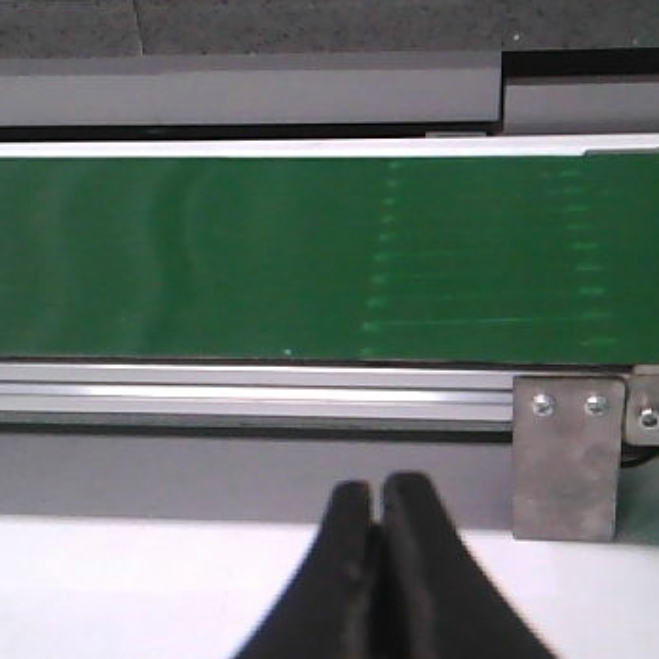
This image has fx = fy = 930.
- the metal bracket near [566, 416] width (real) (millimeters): 33
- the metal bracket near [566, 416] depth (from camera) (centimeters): 28.7
